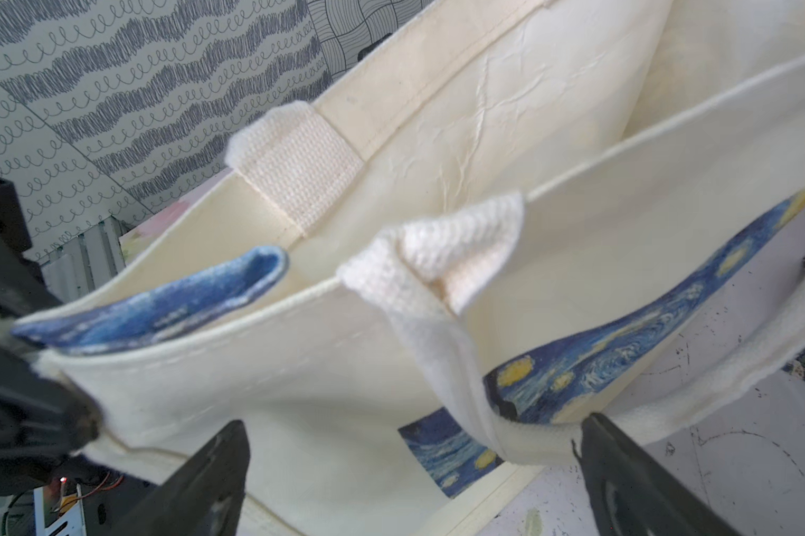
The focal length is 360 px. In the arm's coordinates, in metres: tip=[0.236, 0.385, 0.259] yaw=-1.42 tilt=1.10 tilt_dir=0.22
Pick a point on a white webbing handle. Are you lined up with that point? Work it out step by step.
White webbing handle: pixel (456, 231)
Spot straight below the gripper: (451, 488)
Error right in the picture ≈ 0.015 m
Error up in the picture ≈ 0.024 m
Picture right, in the arm's axes = (cos(yaw), sin(yaw)) = (cos(-1.42), sin(-1.42)) = (0.150, -0.989)
Picture up, in the arm's axes = (-sin(yaw), cos(yaw)) = (0.989, 0.150)
Move = error right × picture right + error up × picture up = 0.015 × (0.150, -0.989) + 0.024 × (0.989, 0.150) = (0.026, -0.011) m
New position = tip + move = (0.236, 0.385) + (0.026, -0.011) = (0.262, 0.374) m
Distance to move = √(0.026² + (-0.011)²) = 0.028 m
Lined up (within 0.02 m)? 0.028 ≥ 0.02, so no
